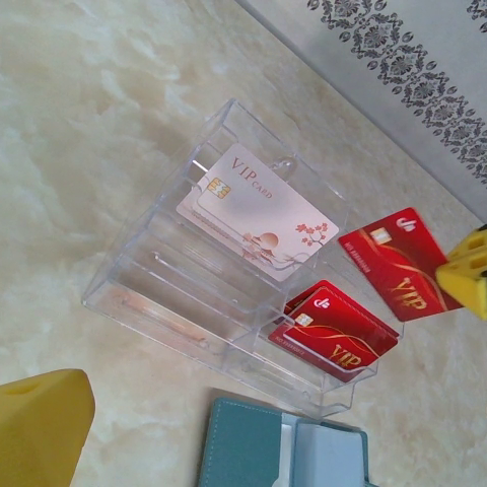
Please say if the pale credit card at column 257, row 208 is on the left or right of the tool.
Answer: Left.
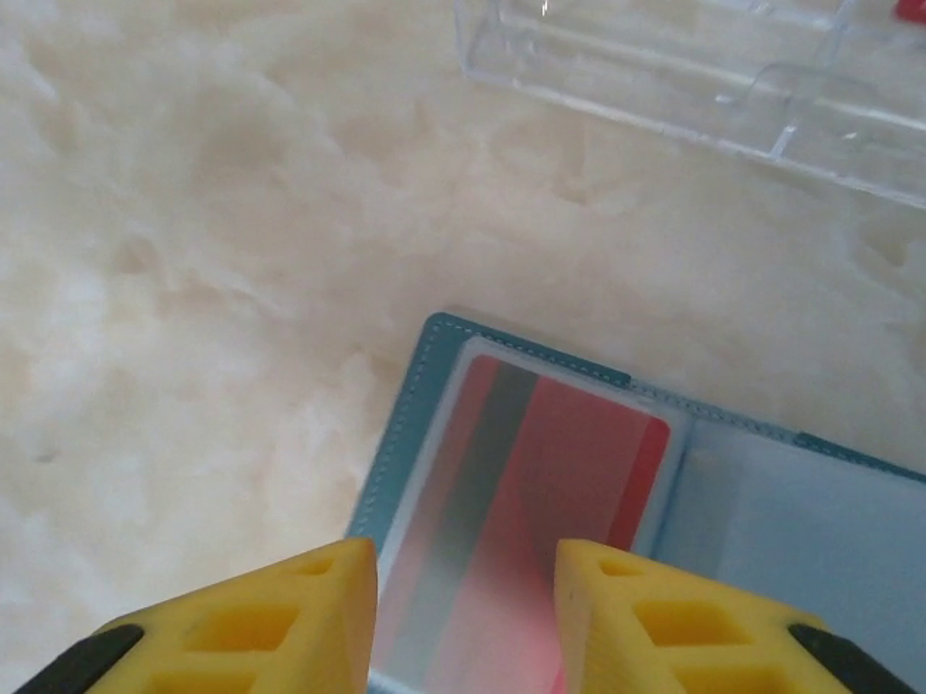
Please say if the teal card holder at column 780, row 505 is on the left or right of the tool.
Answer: Right.
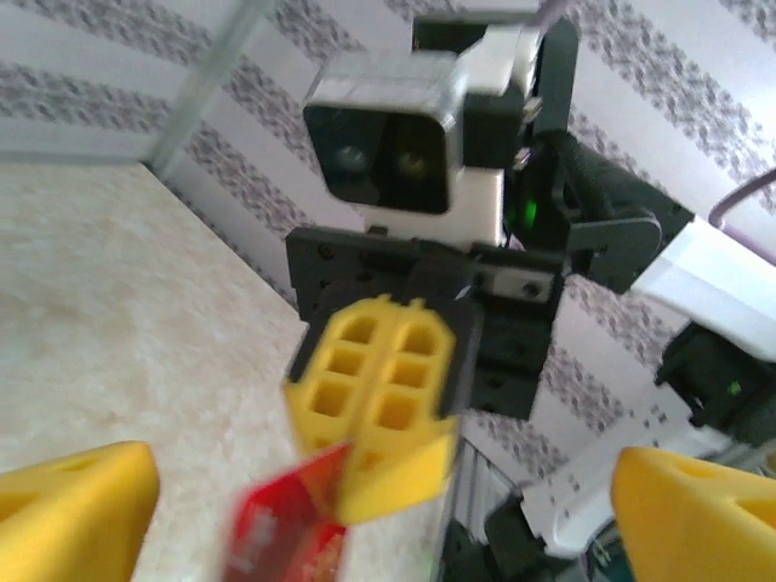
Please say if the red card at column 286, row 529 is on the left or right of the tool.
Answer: Left.
